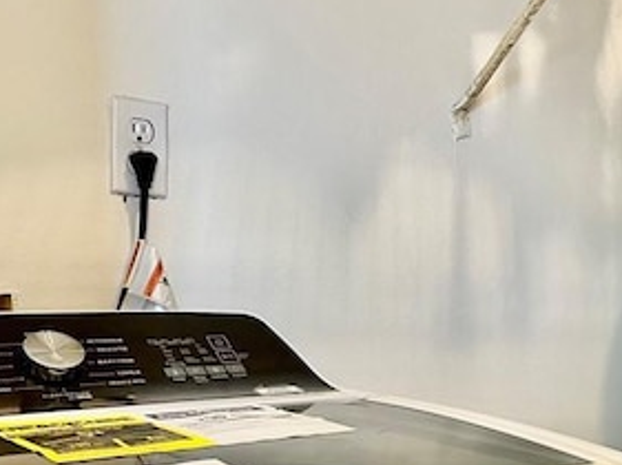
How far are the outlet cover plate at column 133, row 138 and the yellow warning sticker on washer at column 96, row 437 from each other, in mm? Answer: About 482mm
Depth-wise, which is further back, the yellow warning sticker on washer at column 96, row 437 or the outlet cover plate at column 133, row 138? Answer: The outlet cover plate
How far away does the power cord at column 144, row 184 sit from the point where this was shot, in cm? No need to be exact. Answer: About 179cm
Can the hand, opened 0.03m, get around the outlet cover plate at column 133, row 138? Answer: No
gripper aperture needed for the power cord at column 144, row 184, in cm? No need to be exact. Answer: About 1cm
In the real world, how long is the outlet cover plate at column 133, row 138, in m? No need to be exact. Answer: About 0.11m
